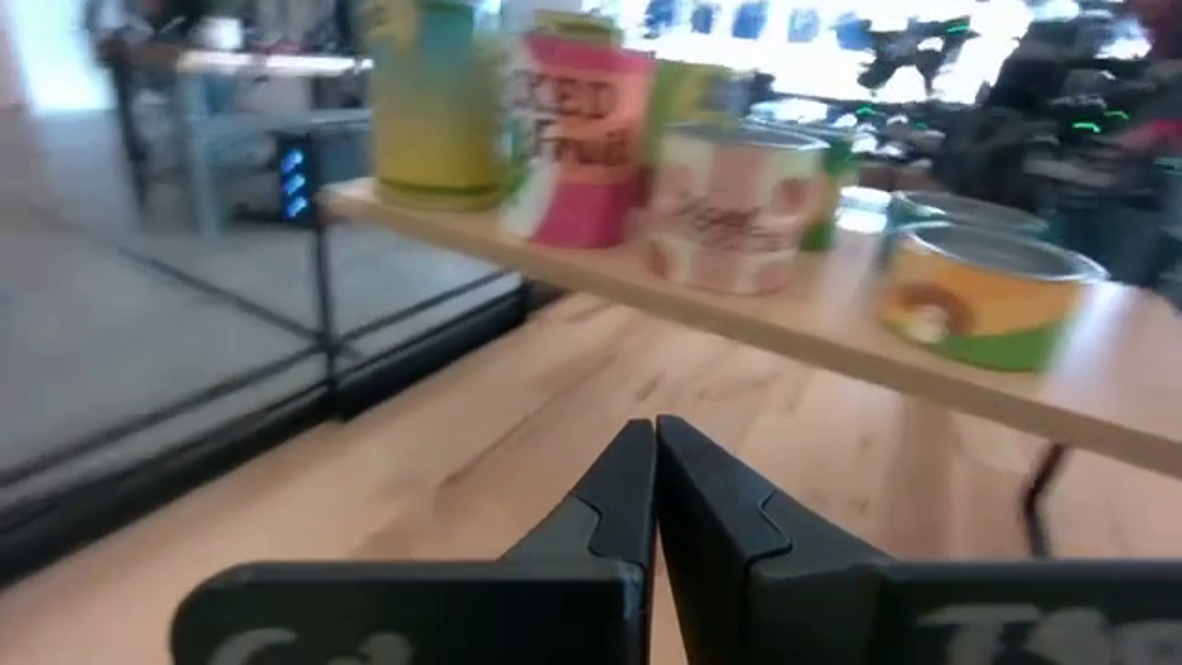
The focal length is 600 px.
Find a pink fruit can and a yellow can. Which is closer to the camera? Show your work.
Pink fruit can: pixel (577, 89), depth: about 24.1 cm
Yellow can: pixel (983, 287), depth: about 19.4 cm
Comparison: 19.4 < 24.1
Closer: yellow can
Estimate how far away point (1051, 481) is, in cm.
39.9
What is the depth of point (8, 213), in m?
3.059
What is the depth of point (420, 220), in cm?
28.7
